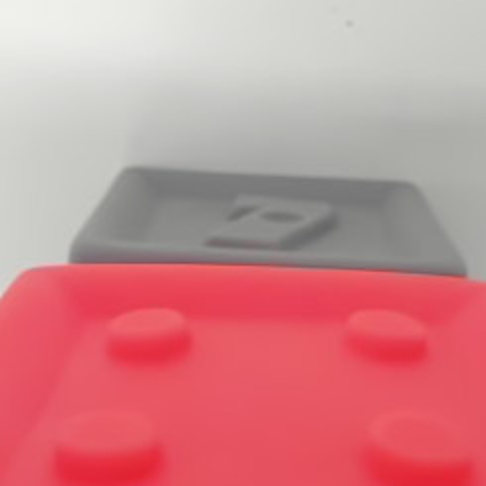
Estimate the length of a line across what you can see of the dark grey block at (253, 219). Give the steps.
Physical size ≈ 5.6 cm
Opposite edges: (91, 214), (438, 225)
Size in the image = sqrt((438 - 91)^2 + (225 - 214)^2) = 347 px
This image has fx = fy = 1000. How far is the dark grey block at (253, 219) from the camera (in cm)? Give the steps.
Distance = focal length * physical size / size in the image = 1000 * 5.6 / 347 = 16.1 cm
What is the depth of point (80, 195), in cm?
18.6
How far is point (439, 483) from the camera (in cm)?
7.5
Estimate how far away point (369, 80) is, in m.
0.18
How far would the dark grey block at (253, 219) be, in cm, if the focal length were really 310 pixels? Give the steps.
Distance = focal length * physical size / size in the image = 310 * 5.6 / 347 = 5.0 cm
